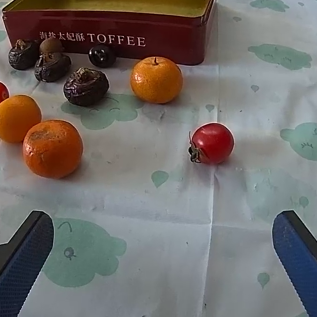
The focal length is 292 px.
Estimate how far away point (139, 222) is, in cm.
17.3
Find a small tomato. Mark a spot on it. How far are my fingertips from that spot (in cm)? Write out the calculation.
Where the fingertips would meet: pixel (166, 213), depth ≈ 12.9 cm
Small tomato: pixel (211, 143), depth ≈ 18.7 cm
Forward = object depth − fingertip depth = 18.7 − 12.9 = 5.8 cm
Right of the fingertips ≈ 2.9 cm
Down from the fingertips ≈ -3.0 cm
Distance = √(forward² + right² + down²) = √(5.8² + 2.9² + (-3.0)²) = 7.1 cm
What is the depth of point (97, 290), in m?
0.144
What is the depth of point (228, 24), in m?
0.337
